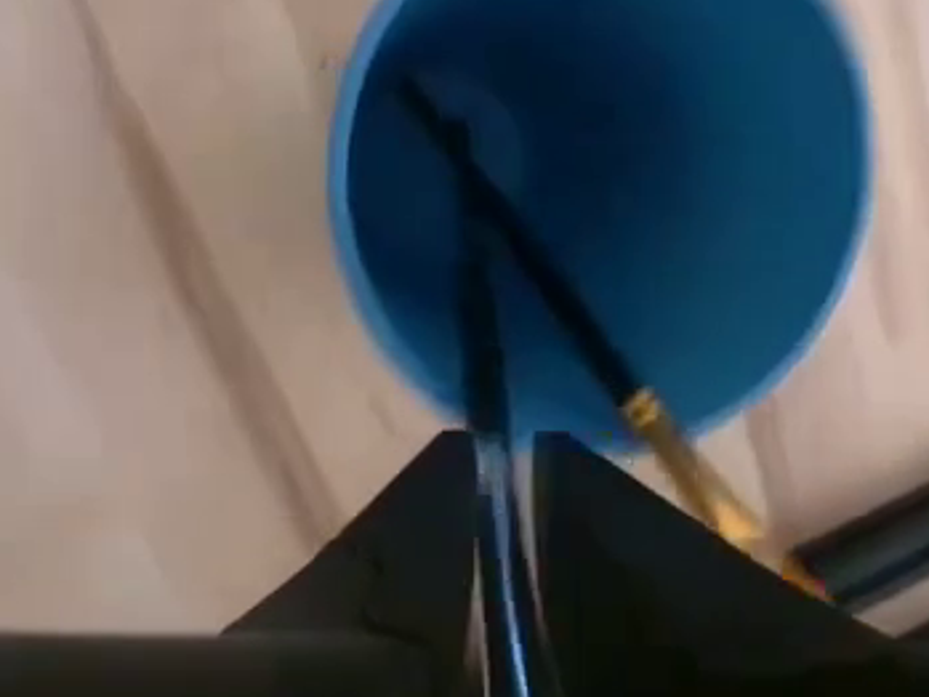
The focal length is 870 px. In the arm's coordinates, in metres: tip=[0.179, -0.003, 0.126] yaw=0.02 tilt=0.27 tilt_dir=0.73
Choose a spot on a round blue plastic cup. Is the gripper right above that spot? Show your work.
Round blue plastic cup: at (736, 102)
Spot straight below the gripper: (371, 294)
Gap right in the image ≈ 0.054 m
Gap up in the image ≈ 0.048 m
Image right, in the arm's axes = (cos(yaw), sin(yaw)) = (cos(0.02), sin(0.02)) = (1.000, 0.020)
Image up, in the arm's axes = (-sin(yaw), cos(yaw)) = (-0.020, 1.000)
Move = gap right * image right + gap up * image up = 0.054 * (1.000, 0.020) + 0.048 * (-0.020, 1.000) = (0.053, 0.049) m
Target = tip + move = (0.179, -0.003) + (0.053, 0.049) = (0.232, 0.046) m
Length of the move = sqrt(0.053^2 + 0.049^2) = 0.072 m
Lined up (within 0.02 m)? 0.072 >= 0.02, so no
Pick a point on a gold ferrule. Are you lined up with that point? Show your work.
Gold ferrule: at (658, 426)
Spot straight below the gripper: (371, 294)
Gap right in the image ≈ 0.028 m
Gap up in the image ≈ -0.003 m
Image right, in the arm's axes = (cos(yaw), sin(yaw)) = (cos(0.02), sin(0.02)) = (1.000, 0.020)
Image up, in the arm's axes = (-sin(yaw), cos(yaw)) = (-0.020, 1.000)
Move = gap right * image right + gap up * image up = 0.028 * (1.000, 0.020) + (-0.003) * (-0.020, 1.000) = (0.028, -0.002) m
Target = tip + move = (0.179, -0.003) + (0.028, -0.002) = (0.207, -0.005) m
Length of the move = sqrt(0.028^2 + (-0.002)^2) = 0.028 m
Lined up (within 0.02 m)? 0.028 >= 0.02, so no
